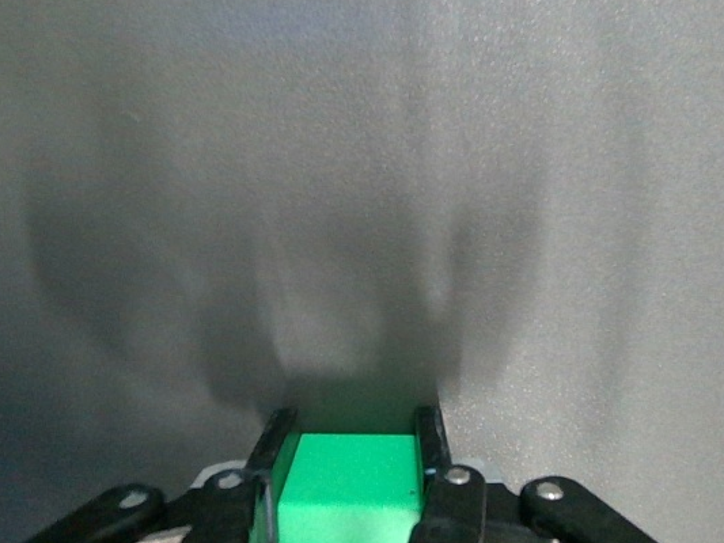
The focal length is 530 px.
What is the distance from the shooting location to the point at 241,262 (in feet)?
0.491

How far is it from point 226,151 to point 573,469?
0.453 ft

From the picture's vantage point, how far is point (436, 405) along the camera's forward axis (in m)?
0.156

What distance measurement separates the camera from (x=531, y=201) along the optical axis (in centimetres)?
13.9

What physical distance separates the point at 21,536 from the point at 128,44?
0.160 m

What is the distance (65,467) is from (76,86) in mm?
117

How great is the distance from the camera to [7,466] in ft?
0.568

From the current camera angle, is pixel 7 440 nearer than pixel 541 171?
No

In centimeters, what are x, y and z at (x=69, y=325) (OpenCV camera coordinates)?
(-8.5, 1.6, 15.9)

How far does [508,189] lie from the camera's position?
138 mm

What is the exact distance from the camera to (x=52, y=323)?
15.9 centimetres

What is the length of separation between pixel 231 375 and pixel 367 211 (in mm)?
64

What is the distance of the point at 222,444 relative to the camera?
165 millimetres

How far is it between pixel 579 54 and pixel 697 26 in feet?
0.097

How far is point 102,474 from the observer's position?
171 millimetres

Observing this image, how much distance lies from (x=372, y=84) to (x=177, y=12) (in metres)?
0.052

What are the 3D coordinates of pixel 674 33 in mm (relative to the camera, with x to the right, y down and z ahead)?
(78, -59, 125)

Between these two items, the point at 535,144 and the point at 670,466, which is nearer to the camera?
the point at 535,144

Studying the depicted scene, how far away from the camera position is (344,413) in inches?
6.28

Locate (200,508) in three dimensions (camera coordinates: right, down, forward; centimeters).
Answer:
(-3.3, 4.8, 10.9)

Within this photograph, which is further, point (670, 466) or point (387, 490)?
point (670, 466)

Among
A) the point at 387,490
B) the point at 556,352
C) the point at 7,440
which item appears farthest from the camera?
the point at 7,440

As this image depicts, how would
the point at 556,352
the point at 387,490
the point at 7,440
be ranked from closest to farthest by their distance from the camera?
1. the point at 387,490
2. the point at 556,352
3. the point at 7,440
